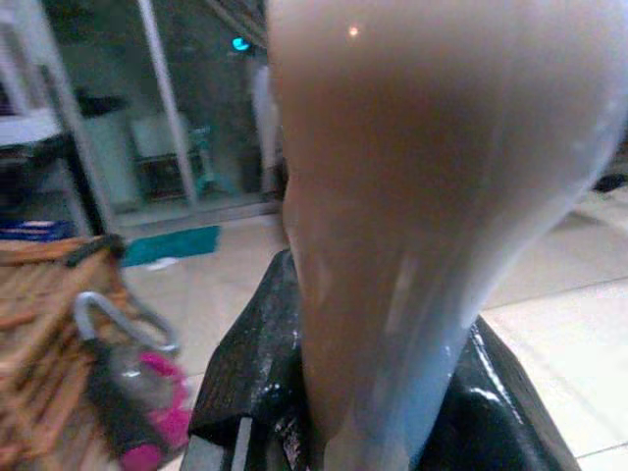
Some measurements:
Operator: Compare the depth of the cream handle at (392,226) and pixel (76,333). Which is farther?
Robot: pixel (76,333)
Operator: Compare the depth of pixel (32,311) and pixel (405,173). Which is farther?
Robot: pixel (32,311)
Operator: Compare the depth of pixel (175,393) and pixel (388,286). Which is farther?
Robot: pixel (175,393)
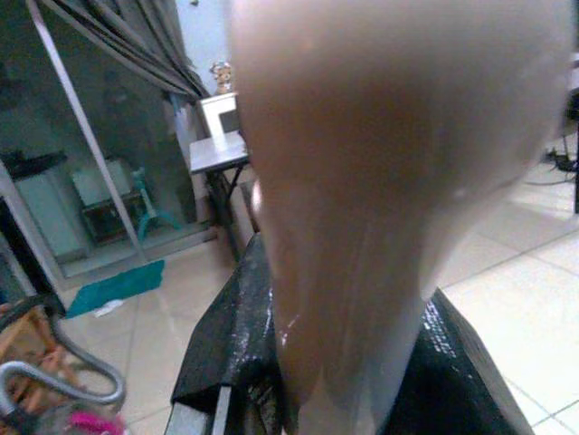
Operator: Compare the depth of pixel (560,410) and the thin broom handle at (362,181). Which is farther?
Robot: pixel (560,410)
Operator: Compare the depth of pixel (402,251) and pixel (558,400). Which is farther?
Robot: pixel (558,400)
